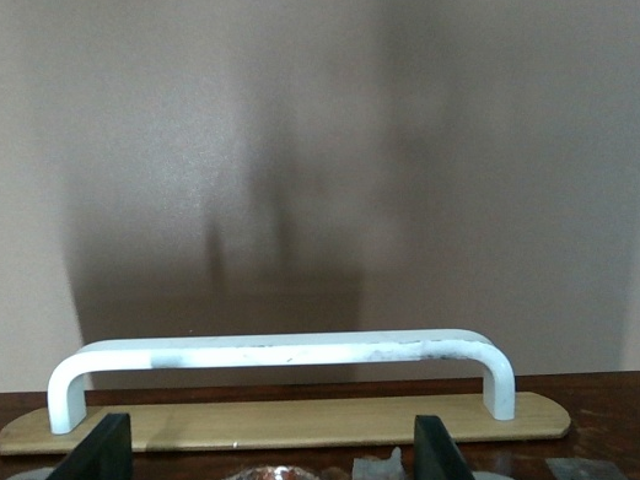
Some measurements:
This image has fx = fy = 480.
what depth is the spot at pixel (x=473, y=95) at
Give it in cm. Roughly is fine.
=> 28 centimeters
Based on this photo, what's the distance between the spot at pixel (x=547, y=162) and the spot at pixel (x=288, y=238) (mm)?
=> 162 millimeters
